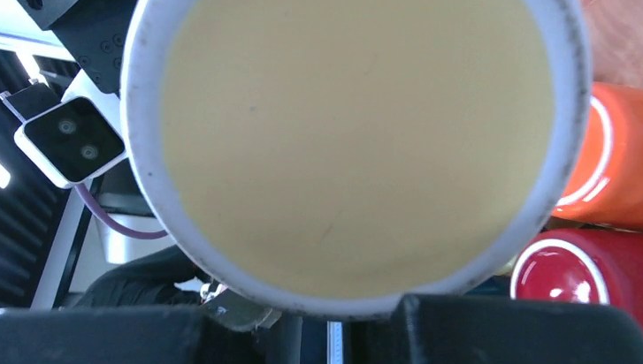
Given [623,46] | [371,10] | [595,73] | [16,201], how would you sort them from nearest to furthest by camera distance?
[371,10] → [623,46] → [595,73] → [16,201]

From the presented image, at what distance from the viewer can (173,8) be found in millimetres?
64

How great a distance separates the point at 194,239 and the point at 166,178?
0.012m

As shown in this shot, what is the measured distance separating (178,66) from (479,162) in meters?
0.056

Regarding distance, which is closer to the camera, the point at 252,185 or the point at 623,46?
the point at 252,185

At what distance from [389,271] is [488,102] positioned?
35 mm

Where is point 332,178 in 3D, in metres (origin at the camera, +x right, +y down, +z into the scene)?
(0.002, -0.001, 0.069)

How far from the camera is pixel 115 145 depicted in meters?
0.231

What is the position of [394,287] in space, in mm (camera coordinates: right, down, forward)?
(14, 20, 72)

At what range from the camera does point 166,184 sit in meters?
0.069

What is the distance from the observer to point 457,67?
2.56 inches

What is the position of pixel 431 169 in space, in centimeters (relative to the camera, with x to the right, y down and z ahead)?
(2.0, -0.2, 6.8)

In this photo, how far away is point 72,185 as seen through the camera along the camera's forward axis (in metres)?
0.221

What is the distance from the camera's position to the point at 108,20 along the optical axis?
0.198 metres

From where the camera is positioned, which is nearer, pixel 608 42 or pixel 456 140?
pixel 456 140

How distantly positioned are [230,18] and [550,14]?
0.054 m

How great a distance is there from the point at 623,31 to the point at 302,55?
0.339 m

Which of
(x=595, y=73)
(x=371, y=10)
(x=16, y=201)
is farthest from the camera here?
(x=16, y=201)

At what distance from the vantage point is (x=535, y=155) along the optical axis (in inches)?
2.70

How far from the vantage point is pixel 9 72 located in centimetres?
316.1

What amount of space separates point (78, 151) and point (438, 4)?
0.224m

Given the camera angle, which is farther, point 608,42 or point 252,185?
point 608,42

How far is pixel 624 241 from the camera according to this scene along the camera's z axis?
0.681 ft
